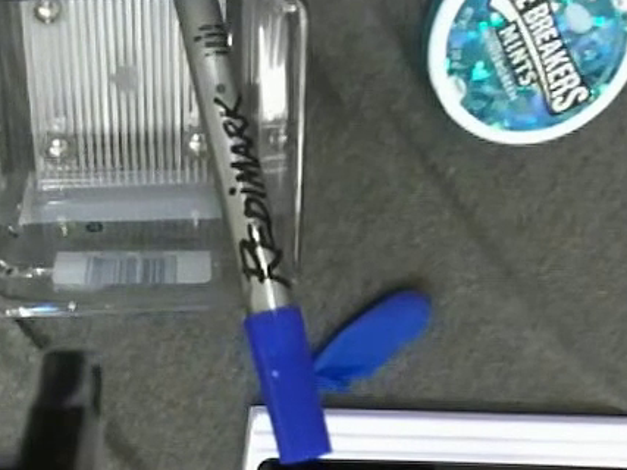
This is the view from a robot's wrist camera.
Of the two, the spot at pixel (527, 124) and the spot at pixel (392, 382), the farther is the spot at pixel (392, 382).
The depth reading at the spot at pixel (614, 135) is 43.9 centimetres.
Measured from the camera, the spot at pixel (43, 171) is 39.6 centimetres away.
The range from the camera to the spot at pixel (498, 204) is 44.5 centimetres.
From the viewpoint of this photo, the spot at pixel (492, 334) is 47.1 centimetres away.
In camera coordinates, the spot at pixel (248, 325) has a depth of 32.0 centimetres.
